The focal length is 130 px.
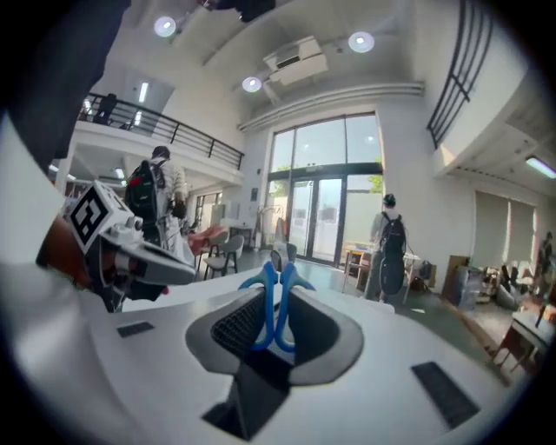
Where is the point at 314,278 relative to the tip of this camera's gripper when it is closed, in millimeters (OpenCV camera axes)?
(730, 1109, 2473)

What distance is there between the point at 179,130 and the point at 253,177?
9.170ft

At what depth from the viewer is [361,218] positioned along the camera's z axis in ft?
9.78

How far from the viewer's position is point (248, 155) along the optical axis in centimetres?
464.0

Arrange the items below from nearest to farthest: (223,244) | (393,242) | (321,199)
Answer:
(393,242) → (223,244) → (321,199)

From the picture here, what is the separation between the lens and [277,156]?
14.345ft

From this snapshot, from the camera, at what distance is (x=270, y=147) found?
171.32 inches

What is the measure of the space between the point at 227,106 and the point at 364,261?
247.32 inches

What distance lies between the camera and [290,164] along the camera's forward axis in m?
4.07

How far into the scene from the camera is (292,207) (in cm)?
401.9

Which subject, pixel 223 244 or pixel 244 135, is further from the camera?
pixel 244 135

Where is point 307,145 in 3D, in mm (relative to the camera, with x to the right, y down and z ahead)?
(884, -2496, 3799)

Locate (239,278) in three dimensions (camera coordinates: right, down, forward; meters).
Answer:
(-0.203, 0.274, 0.603)

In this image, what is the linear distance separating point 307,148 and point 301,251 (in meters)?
3.25

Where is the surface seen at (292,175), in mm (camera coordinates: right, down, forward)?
(378, -1528, 3999)

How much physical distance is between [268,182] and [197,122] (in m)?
3.08

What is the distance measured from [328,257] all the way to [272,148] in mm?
4183

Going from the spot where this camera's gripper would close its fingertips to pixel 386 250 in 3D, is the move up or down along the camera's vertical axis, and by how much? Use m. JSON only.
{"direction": "down", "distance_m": 0.289}

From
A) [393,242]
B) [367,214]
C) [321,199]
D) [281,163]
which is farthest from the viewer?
[281,163]

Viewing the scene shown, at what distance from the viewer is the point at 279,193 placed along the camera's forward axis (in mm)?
4279

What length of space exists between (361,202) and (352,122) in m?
2.52

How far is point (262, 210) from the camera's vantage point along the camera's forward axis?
13.885ft

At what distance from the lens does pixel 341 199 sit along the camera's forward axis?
10.659ft

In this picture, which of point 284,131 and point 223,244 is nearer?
point 223,244

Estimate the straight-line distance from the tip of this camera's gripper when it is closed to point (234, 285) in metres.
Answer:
0.52

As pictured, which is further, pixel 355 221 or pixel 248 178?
pixel 248 178

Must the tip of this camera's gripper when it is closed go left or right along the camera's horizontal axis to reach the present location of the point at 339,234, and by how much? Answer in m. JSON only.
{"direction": "right", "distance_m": 1.553}
